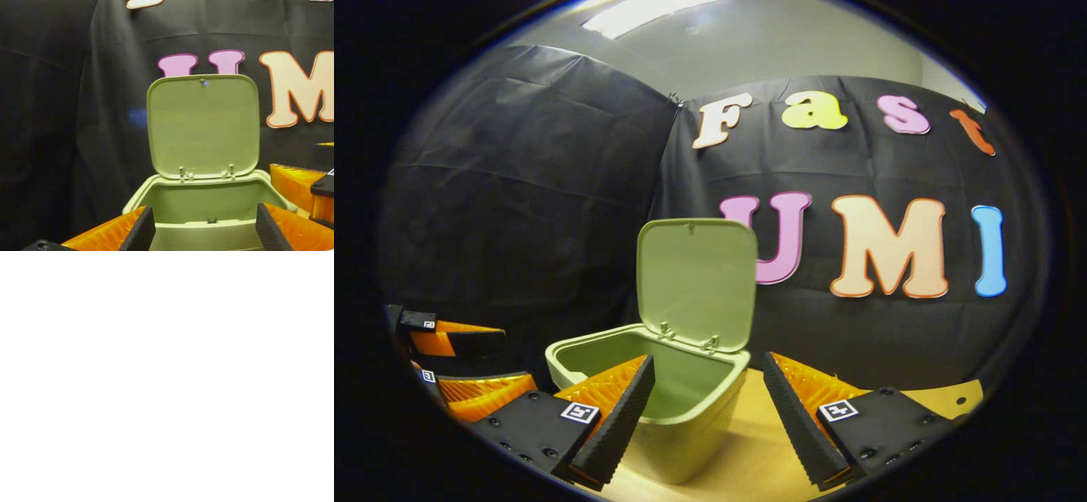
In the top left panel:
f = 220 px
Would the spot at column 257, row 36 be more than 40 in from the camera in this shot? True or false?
False.
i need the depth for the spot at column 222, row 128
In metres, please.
0.356 m.
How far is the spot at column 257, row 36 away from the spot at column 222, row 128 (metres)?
0.520 m.
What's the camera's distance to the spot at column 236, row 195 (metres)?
0.367 m.
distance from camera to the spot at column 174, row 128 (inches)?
14.3 in.
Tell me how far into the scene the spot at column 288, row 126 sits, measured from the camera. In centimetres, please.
65.0 cm.
